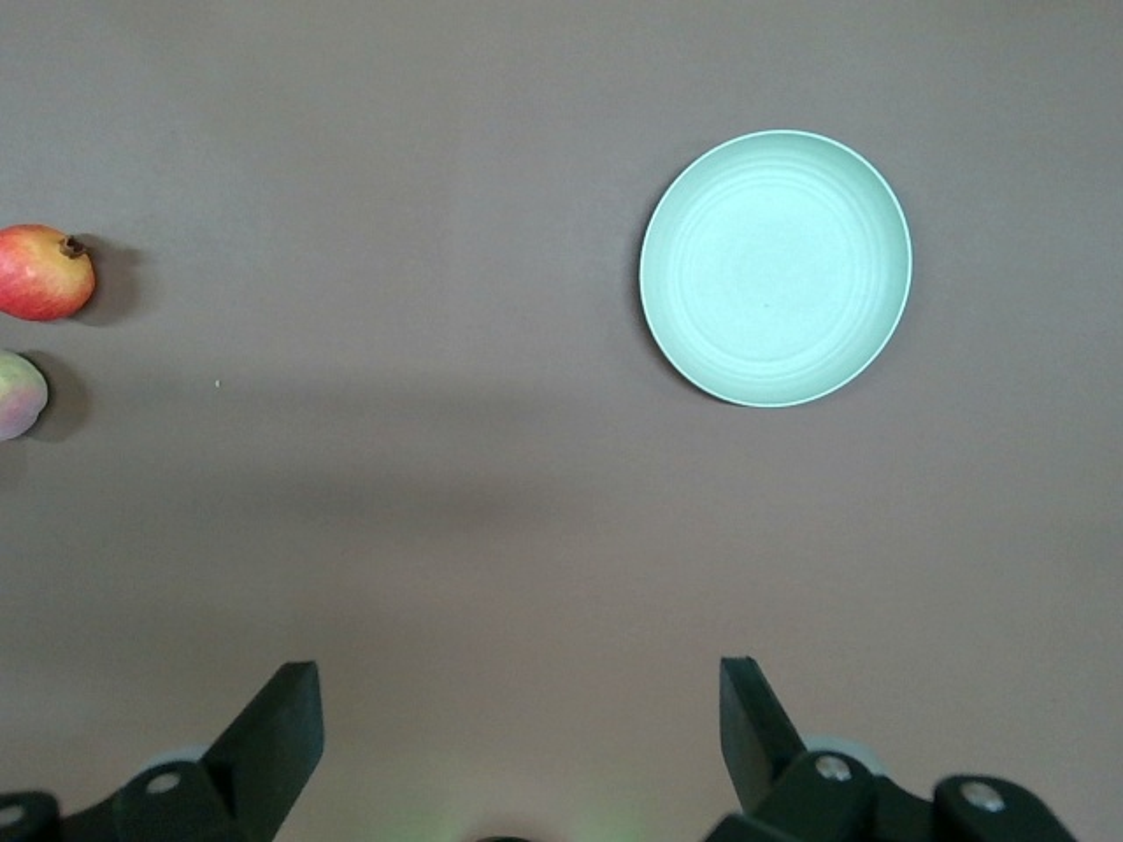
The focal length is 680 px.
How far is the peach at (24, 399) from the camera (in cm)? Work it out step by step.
True size ≈ 6.8 cm
Endpoints: (24, 358), (24, 434)
Apparent size = 434 - 358 = 76 px
Distance from the camera = focal length · true size / apparent size = 680 · 6.8 / 76 = 60.8 cm
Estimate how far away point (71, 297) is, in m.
0.558
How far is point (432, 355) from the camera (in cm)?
60.1
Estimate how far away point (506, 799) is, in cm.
67.6
